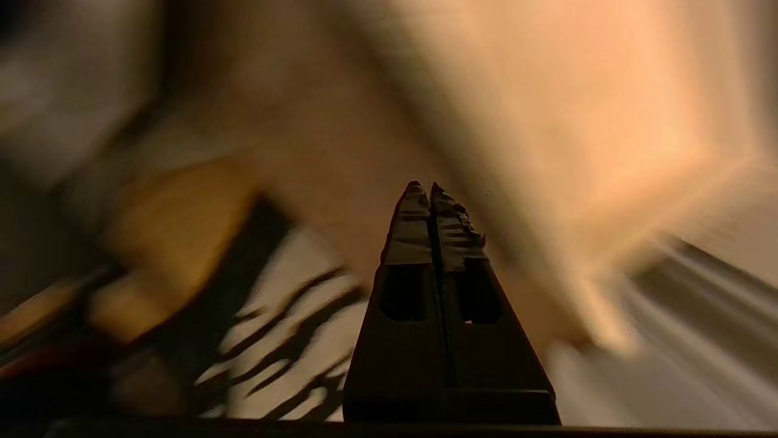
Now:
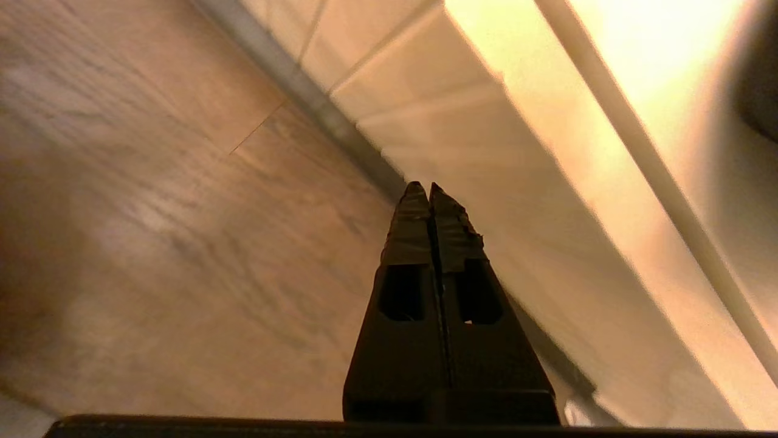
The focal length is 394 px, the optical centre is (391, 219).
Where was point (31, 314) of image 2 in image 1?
[221, 52]
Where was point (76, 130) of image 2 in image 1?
out of view
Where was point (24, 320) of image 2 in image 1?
[215, 56]
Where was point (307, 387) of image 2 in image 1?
[406, 172]
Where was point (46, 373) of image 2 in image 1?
[224, 106]
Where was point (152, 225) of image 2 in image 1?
out of view
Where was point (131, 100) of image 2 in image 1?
out of view
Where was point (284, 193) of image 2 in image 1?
out of view
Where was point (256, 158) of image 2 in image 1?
out of view
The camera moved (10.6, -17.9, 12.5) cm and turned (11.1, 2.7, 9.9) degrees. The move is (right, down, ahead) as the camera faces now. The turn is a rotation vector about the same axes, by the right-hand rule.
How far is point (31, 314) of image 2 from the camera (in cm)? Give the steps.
Match in image 1: (221, 52)
Lens distortion: small
Corrected for the turn = (221, 52) rotated by (-11.1, -2.7, -9.9) degrees = (189, 165)
Parallax in x = 189 - 31 = 158 px
Pixels from centre = 189 - 391 = -202 px
Depth = (focal length * move right - pixels from centre * move ahead) / parallax = (394 * 10.6 - (-202) * 12.5) / 158 = (4176.4 - (-2525)) / 158 = 6701.4 / 158 = 42.4 cm
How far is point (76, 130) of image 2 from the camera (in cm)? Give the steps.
Match in image 1: out of view, so can't triangulate
Estimated depth ~ 40.4 cm
